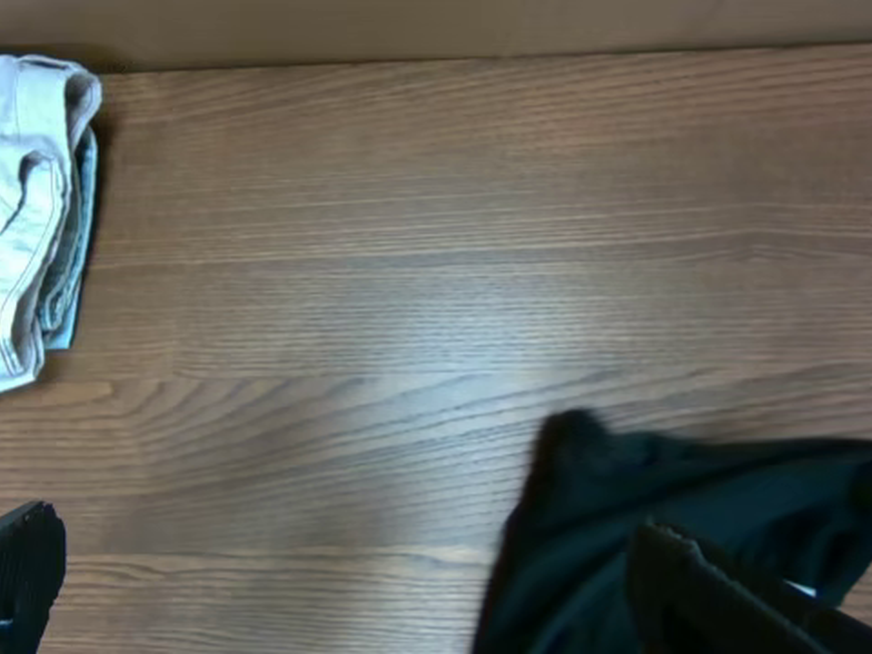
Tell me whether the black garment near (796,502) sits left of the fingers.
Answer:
No.
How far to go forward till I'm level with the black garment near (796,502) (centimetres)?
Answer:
Approx. 22.7 centimetres.
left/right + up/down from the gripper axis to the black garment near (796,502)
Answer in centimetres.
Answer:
29.6 centimetres to the right and 20.1 centimetres down.
